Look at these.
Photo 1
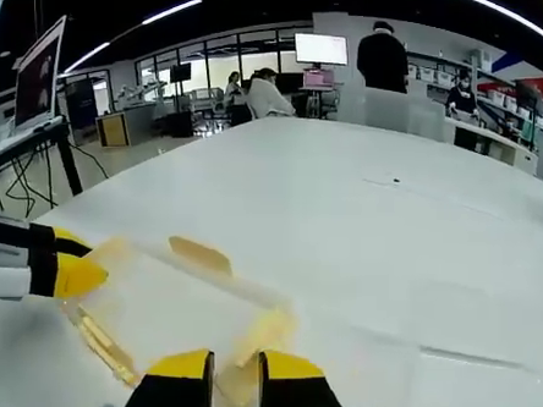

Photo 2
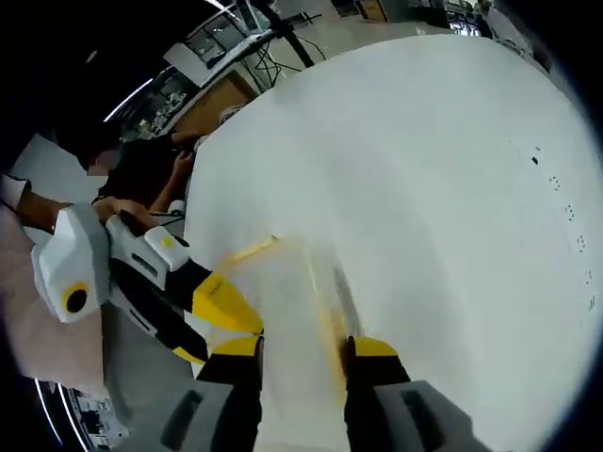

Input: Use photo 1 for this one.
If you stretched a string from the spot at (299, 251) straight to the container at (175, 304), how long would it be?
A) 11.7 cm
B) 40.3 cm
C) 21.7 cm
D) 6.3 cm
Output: A
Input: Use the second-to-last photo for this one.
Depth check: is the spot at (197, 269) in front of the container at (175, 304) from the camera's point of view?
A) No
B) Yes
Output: A
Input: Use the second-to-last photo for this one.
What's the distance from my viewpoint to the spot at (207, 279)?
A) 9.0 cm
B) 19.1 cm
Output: B
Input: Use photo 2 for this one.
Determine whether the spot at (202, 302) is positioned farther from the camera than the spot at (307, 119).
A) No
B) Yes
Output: A
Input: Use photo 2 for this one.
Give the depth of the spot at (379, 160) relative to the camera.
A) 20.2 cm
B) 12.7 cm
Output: A
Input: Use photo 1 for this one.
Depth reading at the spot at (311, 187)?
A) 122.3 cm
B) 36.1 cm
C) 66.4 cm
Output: B
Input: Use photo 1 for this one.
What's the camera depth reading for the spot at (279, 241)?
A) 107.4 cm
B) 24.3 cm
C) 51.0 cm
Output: B
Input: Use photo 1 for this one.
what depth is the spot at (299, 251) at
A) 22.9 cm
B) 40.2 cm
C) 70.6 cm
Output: A
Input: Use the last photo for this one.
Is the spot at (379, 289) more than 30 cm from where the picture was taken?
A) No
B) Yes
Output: A
